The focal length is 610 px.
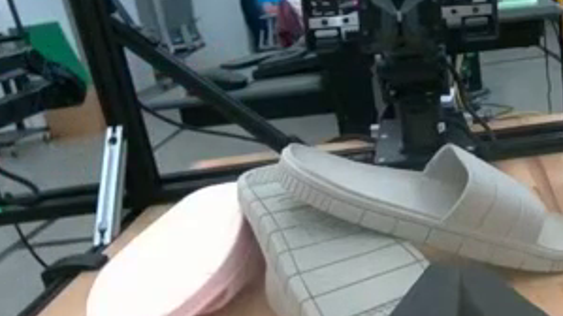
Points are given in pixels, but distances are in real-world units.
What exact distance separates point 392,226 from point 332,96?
0.686m

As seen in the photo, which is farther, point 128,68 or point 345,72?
point 345,72

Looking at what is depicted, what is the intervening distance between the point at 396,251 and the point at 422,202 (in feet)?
0.153

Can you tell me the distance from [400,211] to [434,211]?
28 millimetres

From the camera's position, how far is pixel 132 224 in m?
0.779

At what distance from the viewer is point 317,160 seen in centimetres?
48.5

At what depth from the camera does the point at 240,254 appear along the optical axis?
503 mm

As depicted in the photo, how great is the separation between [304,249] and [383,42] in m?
0.219

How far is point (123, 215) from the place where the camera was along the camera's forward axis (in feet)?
2.650

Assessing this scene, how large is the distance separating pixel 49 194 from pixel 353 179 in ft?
1.857

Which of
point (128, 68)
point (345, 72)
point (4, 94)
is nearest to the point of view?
point (128, 68)

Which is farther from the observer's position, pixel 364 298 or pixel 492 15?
pixel 492 15

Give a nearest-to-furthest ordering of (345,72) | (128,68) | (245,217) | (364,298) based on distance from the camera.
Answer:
(364,298) → (245,217) → (128,68) → (345,72)

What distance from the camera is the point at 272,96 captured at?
114.1cm

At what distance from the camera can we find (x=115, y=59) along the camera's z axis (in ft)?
2.546

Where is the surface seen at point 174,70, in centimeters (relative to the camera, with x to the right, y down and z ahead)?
(-12.1, -10.3, 76.5)

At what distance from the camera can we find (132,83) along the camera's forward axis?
2.624 feet

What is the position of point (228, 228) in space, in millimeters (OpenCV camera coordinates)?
(-41, 59, 527)

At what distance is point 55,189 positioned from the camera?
91.9 cm

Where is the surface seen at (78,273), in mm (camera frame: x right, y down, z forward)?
(-201, 119, 668)

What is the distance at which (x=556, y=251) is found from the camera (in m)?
0.439

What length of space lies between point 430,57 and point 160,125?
16.14 inches

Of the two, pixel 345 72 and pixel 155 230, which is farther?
pixel 345 72
